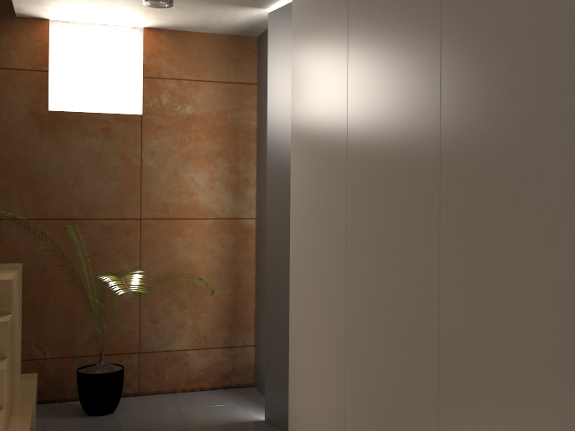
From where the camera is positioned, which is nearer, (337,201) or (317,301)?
(337,201)

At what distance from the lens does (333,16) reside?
316 cm

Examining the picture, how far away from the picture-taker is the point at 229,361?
5.35m

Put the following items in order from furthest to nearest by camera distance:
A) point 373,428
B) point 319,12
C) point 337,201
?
1. point 319,12
2. point 337,201
3. point 373,428

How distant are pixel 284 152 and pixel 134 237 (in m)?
1.40

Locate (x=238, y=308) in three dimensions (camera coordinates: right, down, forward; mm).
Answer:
(-347, 666, 5362)

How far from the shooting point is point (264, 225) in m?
5.14

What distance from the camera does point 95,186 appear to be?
16.6 ft

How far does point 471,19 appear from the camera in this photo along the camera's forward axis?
2.06 m

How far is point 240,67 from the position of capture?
532 cm

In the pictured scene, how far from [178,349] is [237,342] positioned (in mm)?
420

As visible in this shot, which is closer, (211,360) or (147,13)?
(147,13)

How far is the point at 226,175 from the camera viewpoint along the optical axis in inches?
209

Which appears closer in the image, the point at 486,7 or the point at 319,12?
the point at 486,7

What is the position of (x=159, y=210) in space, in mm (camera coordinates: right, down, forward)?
(-882, -39, 5187)

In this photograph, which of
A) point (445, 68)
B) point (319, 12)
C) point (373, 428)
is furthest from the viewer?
point (319, 12)

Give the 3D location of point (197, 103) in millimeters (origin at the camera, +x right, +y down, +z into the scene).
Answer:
(-629, -791, 5244)

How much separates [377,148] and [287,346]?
1.91 m

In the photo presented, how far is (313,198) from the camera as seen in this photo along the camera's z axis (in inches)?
135

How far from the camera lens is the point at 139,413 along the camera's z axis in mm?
4769

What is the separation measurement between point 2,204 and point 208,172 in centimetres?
135

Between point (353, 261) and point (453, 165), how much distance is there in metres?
0.88

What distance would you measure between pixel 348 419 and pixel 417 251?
0.94 m
